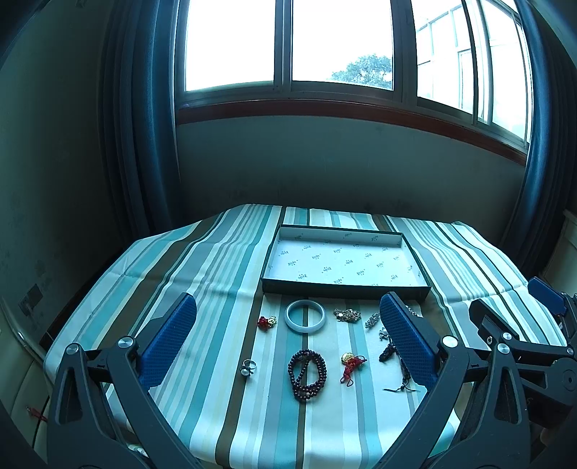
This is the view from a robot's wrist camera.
Distance (the red charm at <267, 321>, pixel <419, 282>) ... 13 inches
the empty shallow box tray at <346, 287> distance from lens ... 15 inches
the red-and-gold knot at <351, 363> depth estimate ... 11 inches
camera range to the red charm at <267, 321> ... 13 inches
